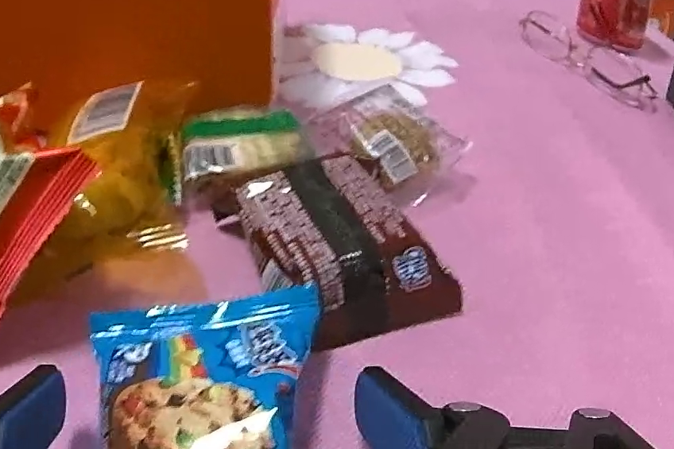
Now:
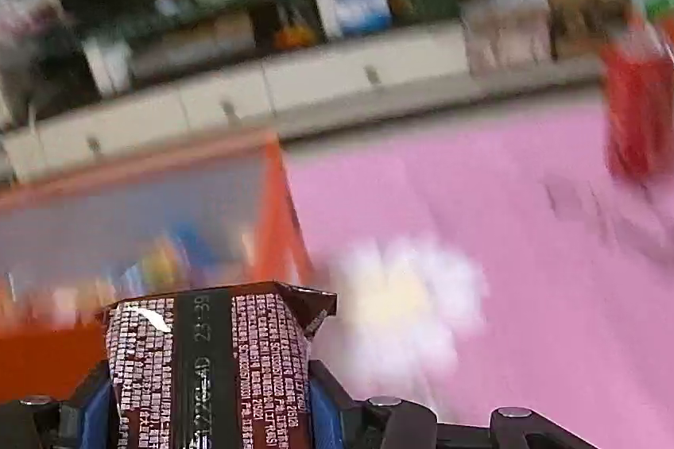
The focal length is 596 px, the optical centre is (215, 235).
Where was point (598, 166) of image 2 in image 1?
[569, 27]
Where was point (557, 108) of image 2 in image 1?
hidden
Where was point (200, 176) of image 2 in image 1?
out of view
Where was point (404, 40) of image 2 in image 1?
out of view
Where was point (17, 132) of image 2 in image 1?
out of view
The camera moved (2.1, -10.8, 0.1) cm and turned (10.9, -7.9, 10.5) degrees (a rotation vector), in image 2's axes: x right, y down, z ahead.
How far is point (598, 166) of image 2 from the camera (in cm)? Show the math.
Match in image 1: (569, 27)
Lens distortion: too large to triangulate
Depth by eye ≈ 43.3 cm
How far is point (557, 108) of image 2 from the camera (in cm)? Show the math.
Match in image 1: hidden, so can't triangulate
Depth by eye ≈ 145.1 cm
